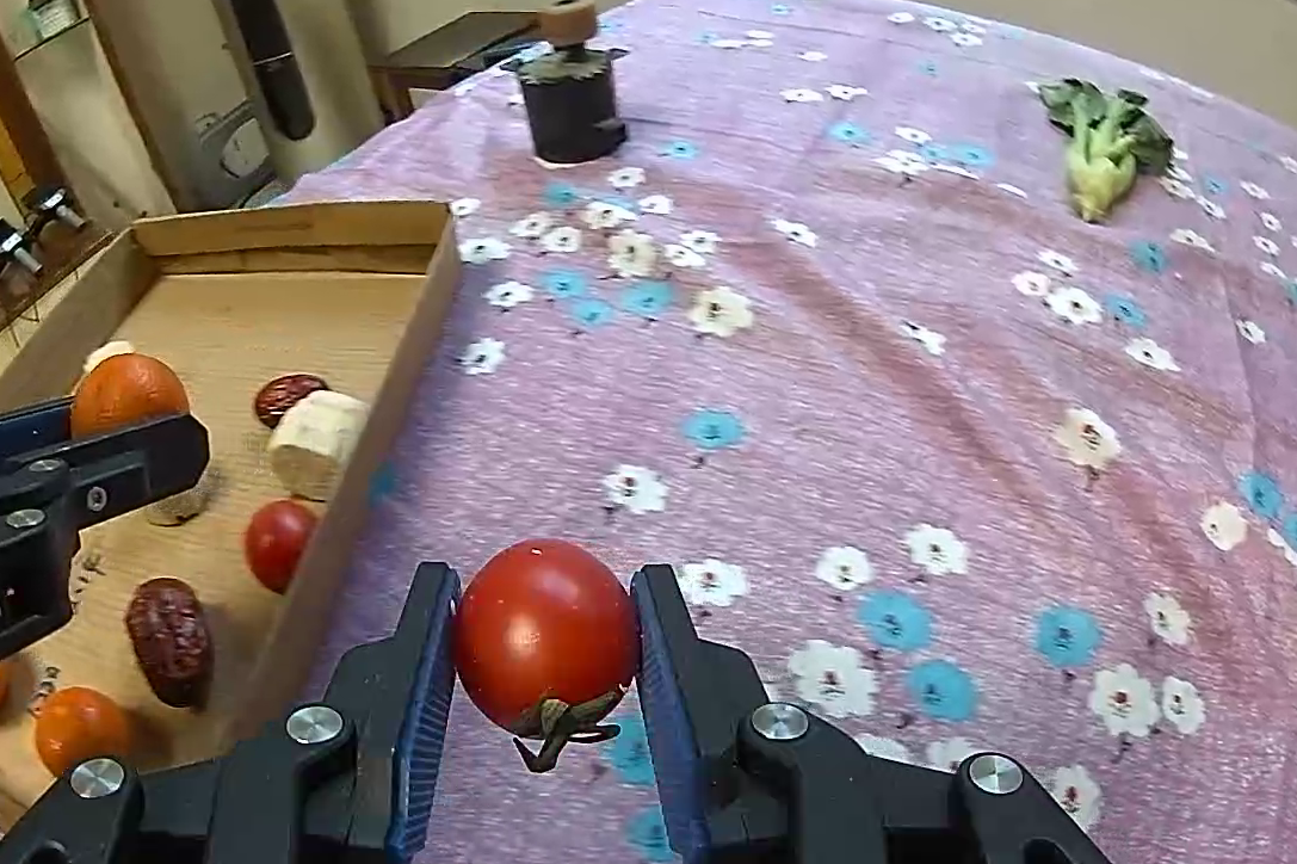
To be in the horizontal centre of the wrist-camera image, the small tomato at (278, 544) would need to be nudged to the right.
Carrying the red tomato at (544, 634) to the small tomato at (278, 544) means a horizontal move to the left in the frame.
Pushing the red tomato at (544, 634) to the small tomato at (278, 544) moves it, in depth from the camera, farther
